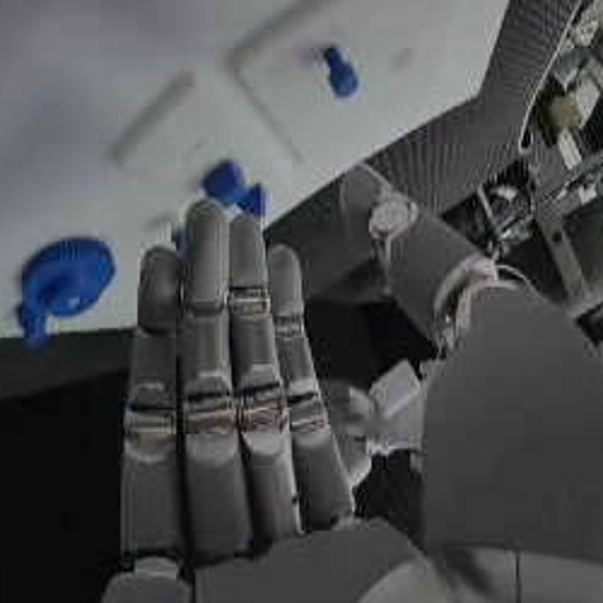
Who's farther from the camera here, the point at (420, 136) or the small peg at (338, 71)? Looks like the point at (420, 136).
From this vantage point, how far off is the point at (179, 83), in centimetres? Maybe 12.6 cm.
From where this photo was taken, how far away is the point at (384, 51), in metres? Around 0.158 m.
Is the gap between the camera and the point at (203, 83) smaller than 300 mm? yes
